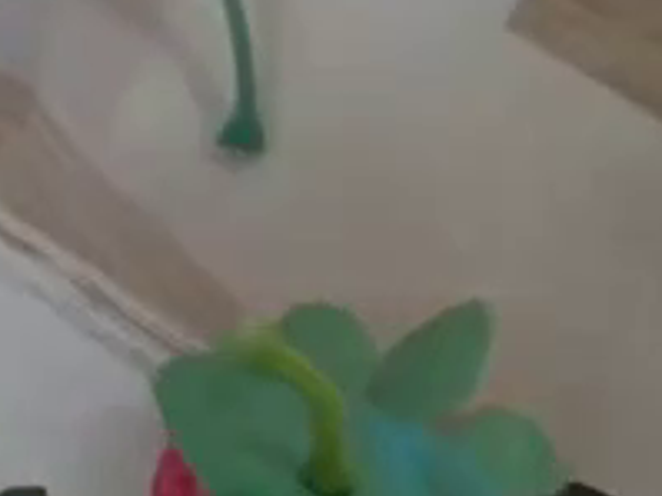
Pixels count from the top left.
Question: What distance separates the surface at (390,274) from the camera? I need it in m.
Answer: about 0.111m

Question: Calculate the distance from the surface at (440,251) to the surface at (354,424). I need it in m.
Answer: about 0.019m

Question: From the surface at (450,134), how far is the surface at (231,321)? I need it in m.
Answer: about 0.030m

